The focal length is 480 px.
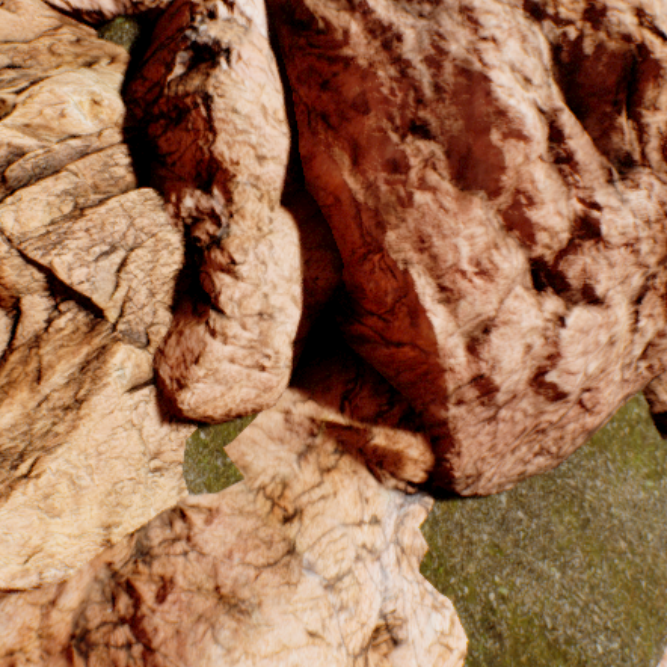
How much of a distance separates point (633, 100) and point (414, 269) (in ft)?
9.56

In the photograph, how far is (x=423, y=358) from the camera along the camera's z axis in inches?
224

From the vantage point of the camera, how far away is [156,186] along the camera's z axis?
19.2 ft

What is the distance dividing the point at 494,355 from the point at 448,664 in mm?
3793

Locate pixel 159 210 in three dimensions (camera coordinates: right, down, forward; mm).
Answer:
(-2162, -1534, 5731)

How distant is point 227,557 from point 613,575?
201 inches

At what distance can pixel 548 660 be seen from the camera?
262 inches

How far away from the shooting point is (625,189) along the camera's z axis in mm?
5317

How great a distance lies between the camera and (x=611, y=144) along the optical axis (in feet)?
17.2

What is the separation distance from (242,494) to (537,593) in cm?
404

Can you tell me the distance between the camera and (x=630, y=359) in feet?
21.5

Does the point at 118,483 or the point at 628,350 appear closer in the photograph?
the point at 118,483

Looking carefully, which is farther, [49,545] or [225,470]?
[225,470]

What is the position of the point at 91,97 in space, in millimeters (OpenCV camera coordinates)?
(-2878, -2807, 5324)

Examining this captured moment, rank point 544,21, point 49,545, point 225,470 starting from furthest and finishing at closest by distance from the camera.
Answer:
point 225,470 → point 49,545 → point 544,21

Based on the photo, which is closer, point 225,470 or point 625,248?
point 625,248

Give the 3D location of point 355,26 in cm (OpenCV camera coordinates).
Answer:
(24, -350, 517)

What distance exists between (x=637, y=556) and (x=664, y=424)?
1.87m

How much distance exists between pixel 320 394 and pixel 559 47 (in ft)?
15.8

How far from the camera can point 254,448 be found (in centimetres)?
621

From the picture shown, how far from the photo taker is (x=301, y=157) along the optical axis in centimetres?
594

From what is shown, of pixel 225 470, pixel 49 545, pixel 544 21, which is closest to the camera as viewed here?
pixel 544 21

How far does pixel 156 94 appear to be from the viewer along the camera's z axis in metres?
5.43
